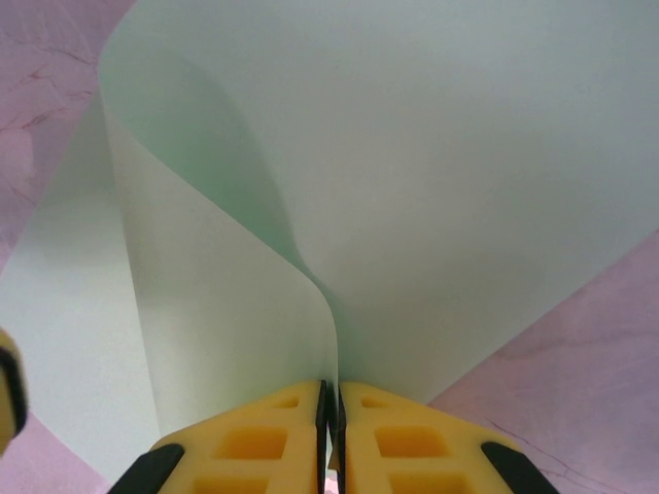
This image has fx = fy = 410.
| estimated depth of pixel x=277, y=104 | 7.9 centimetres |
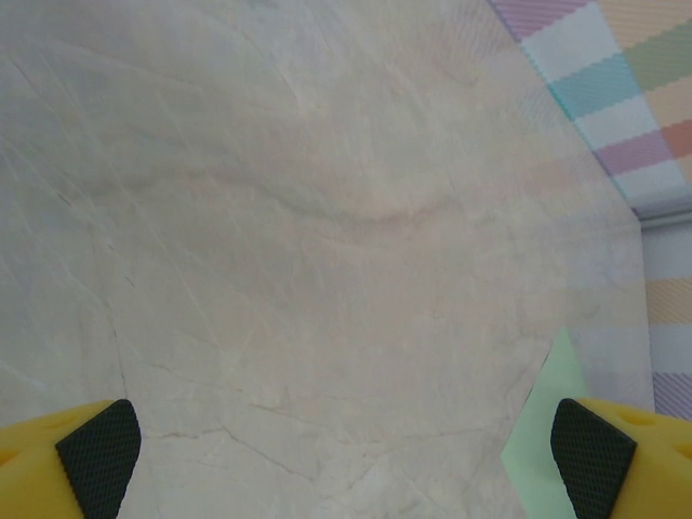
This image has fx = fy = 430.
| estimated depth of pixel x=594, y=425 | 7.8 centimetres |
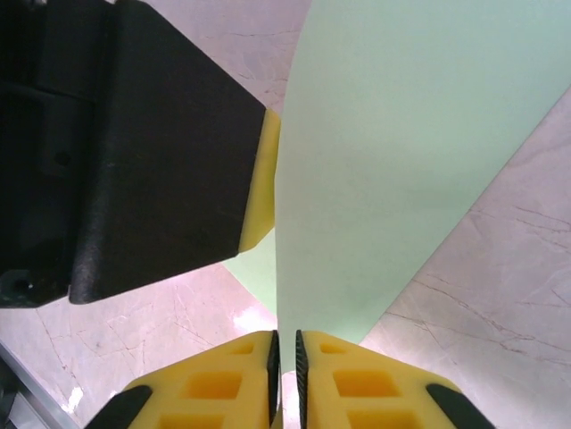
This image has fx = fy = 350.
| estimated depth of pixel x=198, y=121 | 7.5 centimetres |
